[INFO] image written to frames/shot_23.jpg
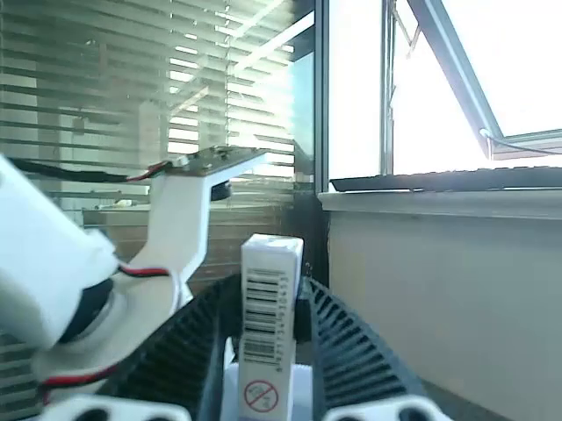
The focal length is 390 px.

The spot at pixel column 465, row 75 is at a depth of 91.3 centimeters.
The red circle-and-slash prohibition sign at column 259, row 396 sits 12.4 centimeters from the camera.
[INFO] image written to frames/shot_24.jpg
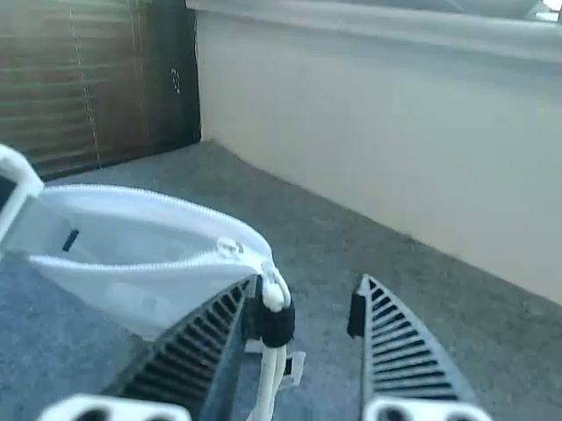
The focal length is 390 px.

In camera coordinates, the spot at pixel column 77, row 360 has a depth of 33.0 centimeters.
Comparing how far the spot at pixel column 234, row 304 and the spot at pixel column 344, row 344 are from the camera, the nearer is the spot at pixel column 234, row 304.
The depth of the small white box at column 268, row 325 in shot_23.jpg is 11.8 centimeters.
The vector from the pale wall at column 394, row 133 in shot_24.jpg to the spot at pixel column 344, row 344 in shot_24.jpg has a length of 26.7 centimeters.
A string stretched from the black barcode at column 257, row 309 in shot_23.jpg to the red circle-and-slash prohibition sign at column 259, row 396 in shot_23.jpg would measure 2.9 centimeters.
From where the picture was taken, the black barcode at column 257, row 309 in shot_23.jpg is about 11.8 centimeters away.
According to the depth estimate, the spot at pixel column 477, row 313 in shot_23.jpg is 50.3 centimeters from the camera.
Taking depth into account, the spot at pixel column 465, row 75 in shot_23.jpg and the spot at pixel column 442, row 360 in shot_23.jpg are 66.3 centimeters apart.
